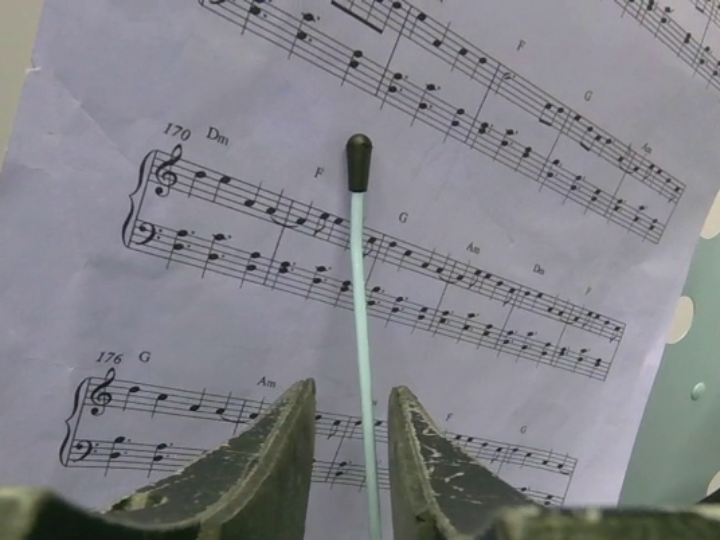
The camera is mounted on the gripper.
Along where the gripper points, the separation between its tips and the sheet seen at (555, 114) is 0.068 m.
With respect to the fingers, the sheet seen at (555, 114) is located on the right.
